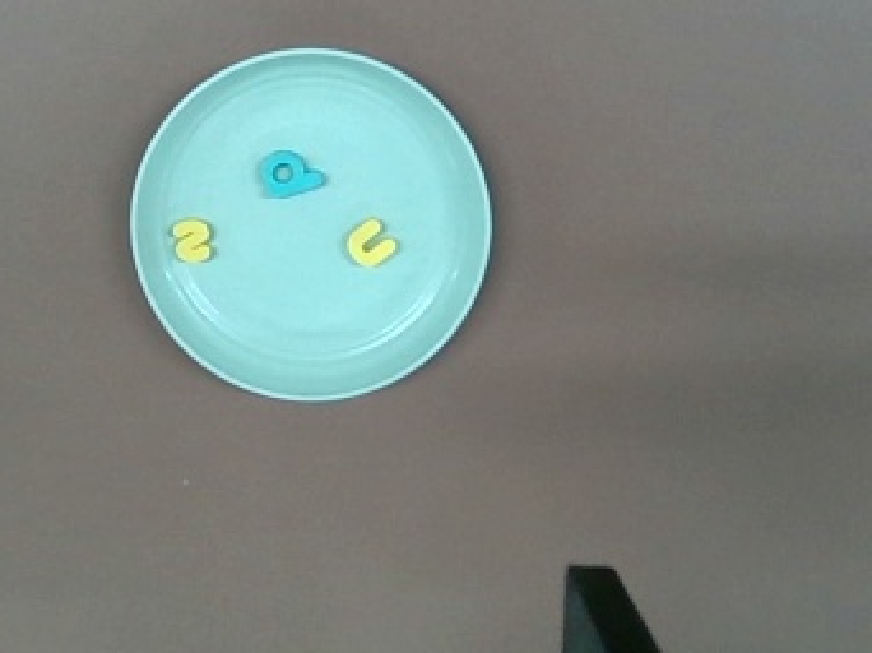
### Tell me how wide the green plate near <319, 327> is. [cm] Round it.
20

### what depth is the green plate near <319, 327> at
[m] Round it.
0.58

